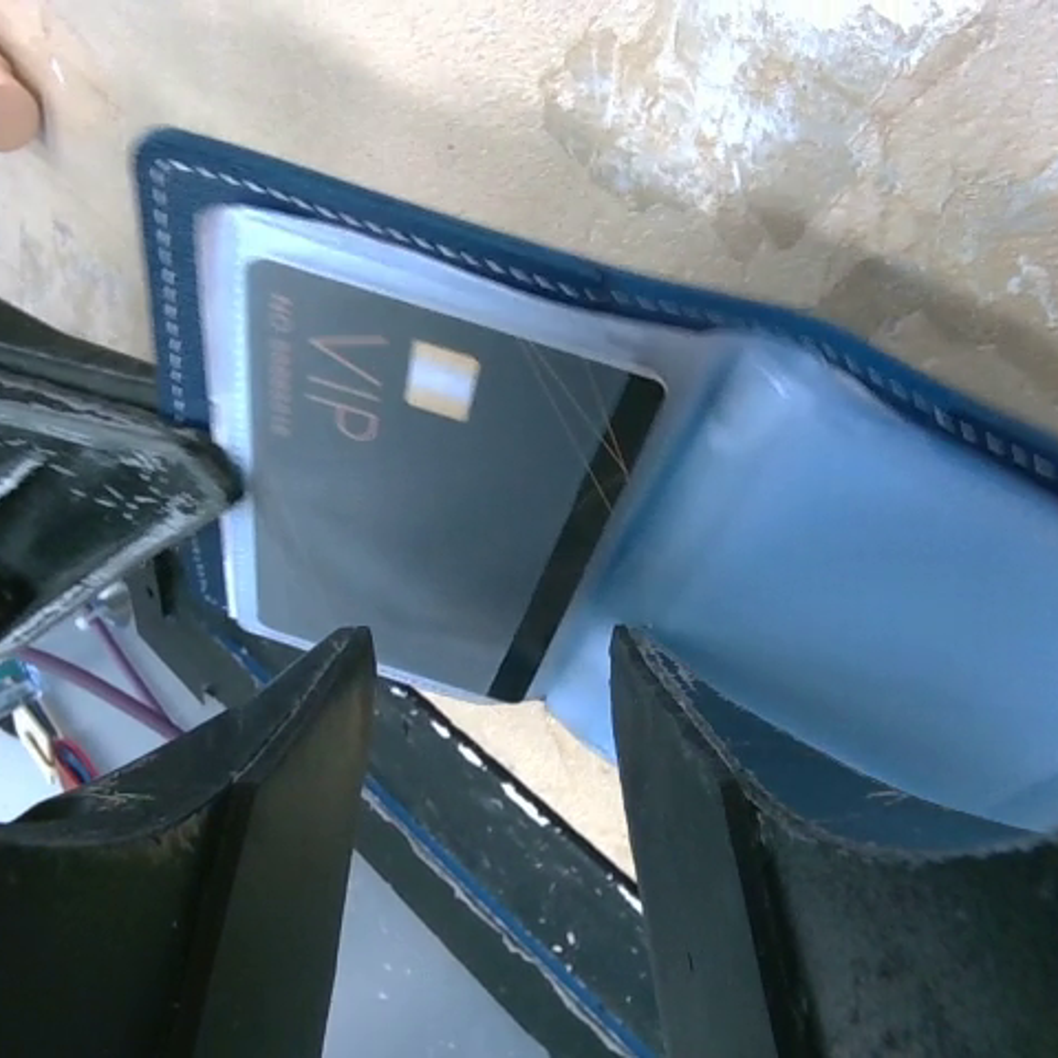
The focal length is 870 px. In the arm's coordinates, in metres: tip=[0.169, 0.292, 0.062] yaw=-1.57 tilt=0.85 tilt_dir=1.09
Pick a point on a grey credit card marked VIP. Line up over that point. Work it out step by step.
Grey credit card marked VIP: pixel (430, 446)
Where the gripper would land: (515, 630)
Offset right in the picture ≈ -0.003 m
Offset up in the picture ≈ 0.039 m
Picture right, in the arm's axes = (cos(yaw), sin(yaw)) = (cos(-1.57), sin(-1.57)) = (0.001, -1.000)
Picture up, in the arm's axes = (-sin(yaw), cos(yaw)) = (1.000, 0.001)
Move = offset right · picture right + offset up · picture up = -0.003 · (0.001, -1.000) + 0.039 · (1.000, 0.001) = (0.039, 0.003) m
Target = tip + move = (0.169, 0.292) + (0.039, 0.003) = (0.208, 0.295) m
Distance to move = √(0.039² + 0.003²) = 0.039 m
Lined up to begin with (within 0.02 m)? 0.039 ≥ 0.02, so no
